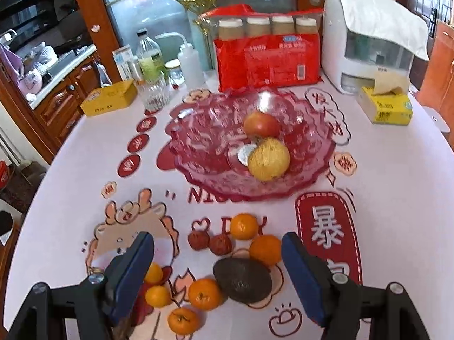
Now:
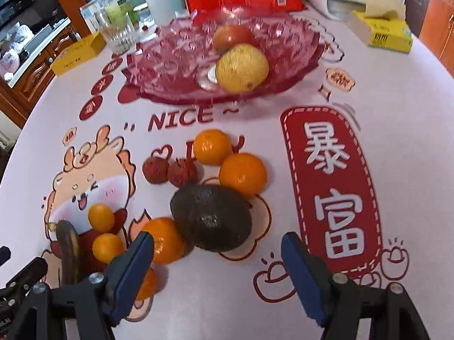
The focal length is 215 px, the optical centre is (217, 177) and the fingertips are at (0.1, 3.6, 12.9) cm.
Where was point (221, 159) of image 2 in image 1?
[250, 237]
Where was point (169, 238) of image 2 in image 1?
[213, 293]
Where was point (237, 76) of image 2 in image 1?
[267, 170]
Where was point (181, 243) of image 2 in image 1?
[219, 296]
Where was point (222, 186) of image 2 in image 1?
[251, 258]
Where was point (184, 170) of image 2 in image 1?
[224, 244]
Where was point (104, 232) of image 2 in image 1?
[154, 284]
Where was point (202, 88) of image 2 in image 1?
[233, 168]
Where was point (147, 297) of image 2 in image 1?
[188, 333]
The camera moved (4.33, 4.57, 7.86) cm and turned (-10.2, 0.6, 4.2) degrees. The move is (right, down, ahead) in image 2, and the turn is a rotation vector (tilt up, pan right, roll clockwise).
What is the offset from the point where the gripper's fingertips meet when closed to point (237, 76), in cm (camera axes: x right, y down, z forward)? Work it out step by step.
Same point in image 1: (267, 170)
Lens distortion: too large to triangulate
Depth by eye ≈ 22.7 cm
Right of the camera ≈ 2.3 cm
Down from the camera ≈ -11.7 cm
Offset = (right, down, depth) - fingertips = (2.3, -11.7, 22.7) - (0.1, 3.6, 12.9) = (2.2, -15.3, 9.8) cm
If I closed now, would that point be between the fingertips? no
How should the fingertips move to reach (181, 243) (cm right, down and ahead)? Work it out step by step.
Same point in image 1: (219, 296)
Lens distortion: too large to triangulate
Depth by eye ≈ 18.2 cm
Right of the camera ≈ -3.2 cm
Down from the camera ≈ 5.8 cm
Offset = (right, down, depth) - fingertips = (-3.2, 5.8, 18.2) - (0.1, 3.6, 12.9) = (-3.3, 2.2, 5.3) cm
If I closed now, would that point be between the fingertips? no
